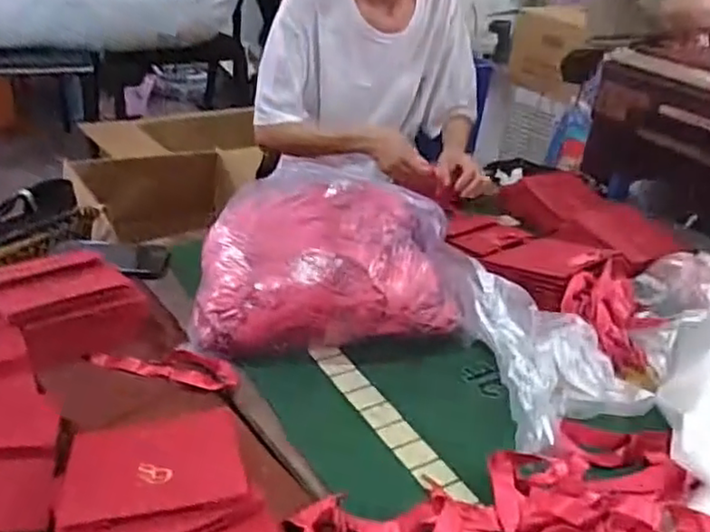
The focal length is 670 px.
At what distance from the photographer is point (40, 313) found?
2.285ft

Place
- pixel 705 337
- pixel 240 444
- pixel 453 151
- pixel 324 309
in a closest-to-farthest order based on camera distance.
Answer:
pixel 240 444
pixel 324 309
pixel 705 337
pixel 453 151

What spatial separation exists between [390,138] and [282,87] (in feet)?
0.89

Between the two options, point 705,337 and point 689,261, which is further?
point 689,261

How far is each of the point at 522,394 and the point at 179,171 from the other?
1.28m

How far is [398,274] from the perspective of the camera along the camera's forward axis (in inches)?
31.22

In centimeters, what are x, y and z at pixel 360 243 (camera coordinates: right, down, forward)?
(0.7, -2.6, 77.8)

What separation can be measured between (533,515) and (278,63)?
40.35 inches

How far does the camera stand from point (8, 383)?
0.67m

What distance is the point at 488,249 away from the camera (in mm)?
1070

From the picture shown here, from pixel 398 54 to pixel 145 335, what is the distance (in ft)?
3.00

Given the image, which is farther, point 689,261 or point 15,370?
point 689,261

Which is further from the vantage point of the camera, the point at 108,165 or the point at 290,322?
the point at 108,165

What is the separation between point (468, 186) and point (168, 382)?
0.74m

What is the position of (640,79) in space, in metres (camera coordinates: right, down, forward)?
(0.558, -0.366, 1.322)

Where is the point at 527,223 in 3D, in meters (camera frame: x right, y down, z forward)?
(0.305, -0.076, 1.191)

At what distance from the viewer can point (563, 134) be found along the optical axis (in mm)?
2113

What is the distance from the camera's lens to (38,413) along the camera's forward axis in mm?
670

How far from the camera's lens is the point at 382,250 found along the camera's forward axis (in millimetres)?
788

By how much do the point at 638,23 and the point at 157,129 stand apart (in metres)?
1.75

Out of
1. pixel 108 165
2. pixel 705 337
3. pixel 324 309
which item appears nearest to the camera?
pixel 324 309

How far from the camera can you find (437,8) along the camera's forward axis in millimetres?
1416

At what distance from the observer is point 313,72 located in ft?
4.59
